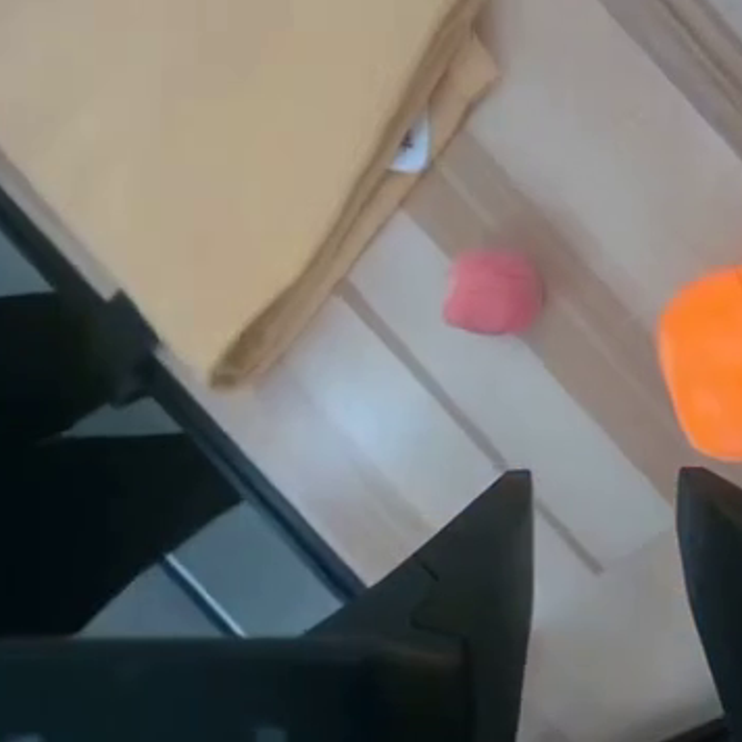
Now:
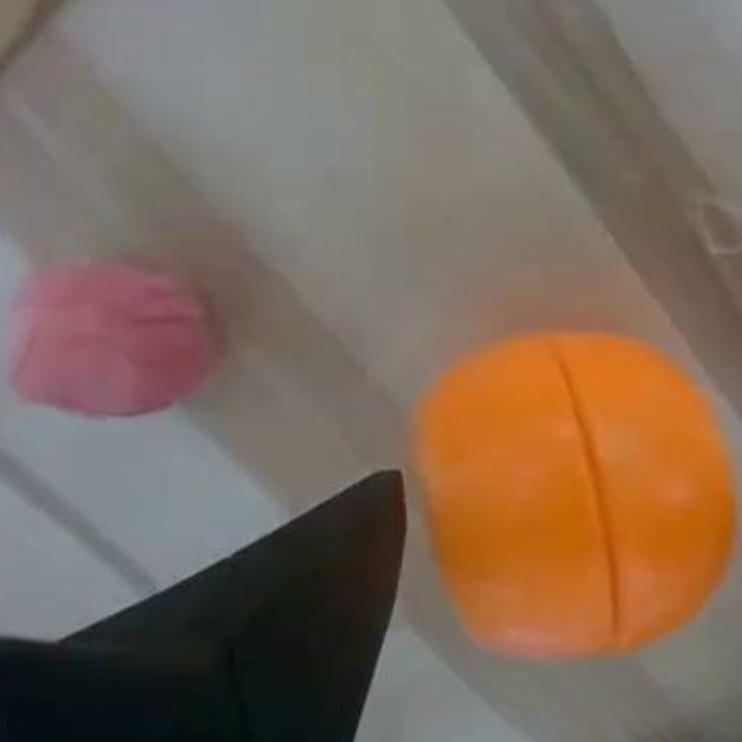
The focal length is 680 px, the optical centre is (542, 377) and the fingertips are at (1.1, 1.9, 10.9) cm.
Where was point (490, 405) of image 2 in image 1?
[698, 301]
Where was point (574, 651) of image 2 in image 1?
out of view
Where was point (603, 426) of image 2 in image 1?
out of view
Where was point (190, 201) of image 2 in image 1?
[532, 214]
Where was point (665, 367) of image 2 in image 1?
out of view
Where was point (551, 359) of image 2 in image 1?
[736, 279]
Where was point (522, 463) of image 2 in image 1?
[716, 342]
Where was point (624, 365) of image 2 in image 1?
out of view
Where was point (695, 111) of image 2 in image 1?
out of view
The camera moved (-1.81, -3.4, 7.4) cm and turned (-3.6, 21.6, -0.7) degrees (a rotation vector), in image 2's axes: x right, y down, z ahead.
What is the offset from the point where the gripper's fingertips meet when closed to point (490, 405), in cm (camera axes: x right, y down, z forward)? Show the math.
Match in image 1: (698, 301)
Lens distortion: small
Corrected for the turn = (698, 301) rotated by (3.6, -21.6, 0.7) degrees = (440, 259)
Parallax in y = 259 - 405 = -146 px
Pixels from centre = 259 - 377 = -118 px
Depth = (focal length * move down - pixels from centre * move ahead) / parallax = (680 * (-3.4) - (-118) * 7.4) / (-146) = (-2312 - (-873.2)) / (-146) = -1438.8 / (-146) = 9.9 cm
Right of the camera = (x - centre x) * depth / focal length = (490 - 542) * 9.9 / 680 = -0.8 cm
Down from the camera = (y - centre y) * depth / focal length = (405 - 377) * 9.9 / 680 = 0.4 cm
Offset = (right, down, depth) - fingertips = (-0.8, 0.4, 9.9) - (1.1, 1.9, 10.9) = (-1.9, -1.5, -1.0) cm
Would the fingertips close on that exact spot? maybe
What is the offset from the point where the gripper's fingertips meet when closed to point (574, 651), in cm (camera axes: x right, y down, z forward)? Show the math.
Match in image 1: out of view, so can't triangulate
Depth by eye: about 10.0 cm
Right of the camera = (x - centre x) * depth / focal length = (574 - 542) * 10.0 / 680 = 0.5 cm
Down from the camera = (y - centre y) * depth / focal length = (651 - 377) * 10.0 / 680 = 4.0 cm
Offset = (right, down, depth) - fingertips = (0.5, 4.0, 10.0) - (1.1, 1.9, 10.9) = (-0.6, 2.1, -0.9) cm
Would the fingertips close on that exact spot? maybe
